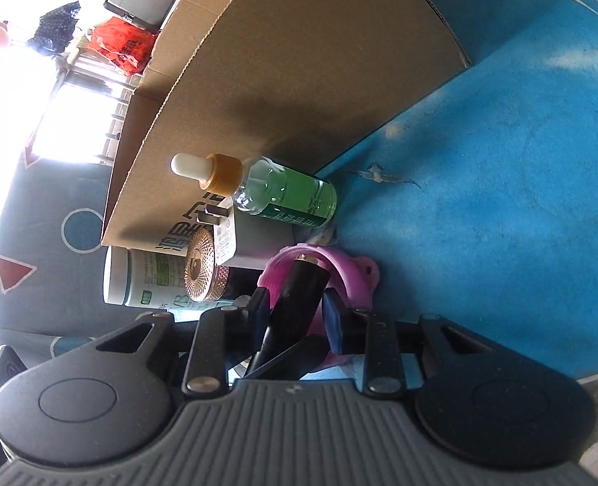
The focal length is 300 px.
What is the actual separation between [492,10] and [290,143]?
0.153 meters

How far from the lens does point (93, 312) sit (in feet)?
3.524

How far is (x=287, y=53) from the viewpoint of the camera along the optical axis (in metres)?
0.113

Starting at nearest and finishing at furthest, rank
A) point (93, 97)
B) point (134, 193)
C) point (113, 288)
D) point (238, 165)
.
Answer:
point (238, 165) → point (134, 193) → point (113, 288) → point (93, 97)

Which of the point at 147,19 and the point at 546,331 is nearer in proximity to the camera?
the point at 546,331

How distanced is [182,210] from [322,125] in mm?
128

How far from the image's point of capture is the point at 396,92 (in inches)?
5.67

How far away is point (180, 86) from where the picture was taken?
11.8cm

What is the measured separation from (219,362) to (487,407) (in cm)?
5.9

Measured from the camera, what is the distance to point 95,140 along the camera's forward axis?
1367 millimetres

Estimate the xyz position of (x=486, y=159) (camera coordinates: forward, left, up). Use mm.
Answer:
(122, -88, 38)

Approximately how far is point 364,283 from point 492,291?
2.51 inches

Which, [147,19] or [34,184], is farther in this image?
[147,19]

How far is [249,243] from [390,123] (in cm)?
11.3

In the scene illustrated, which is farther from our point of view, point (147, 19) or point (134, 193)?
point (147, 19)

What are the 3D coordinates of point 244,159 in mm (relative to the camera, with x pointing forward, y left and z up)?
(181, 33, 50)

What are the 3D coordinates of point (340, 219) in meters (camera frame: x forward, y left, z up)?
(0.190, -0.025, 0.015)

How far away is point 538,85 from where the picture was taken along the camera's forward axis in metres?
0.099

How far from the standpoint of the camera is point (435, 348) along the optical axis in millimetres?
71

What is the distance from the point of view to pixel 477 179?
0.412 feet

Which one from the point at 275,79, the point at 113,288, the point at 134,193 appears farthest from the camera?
the point at 113,288

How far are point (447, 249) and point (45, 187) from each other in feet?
5.170

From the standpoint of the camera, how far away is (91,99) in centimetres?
139.0
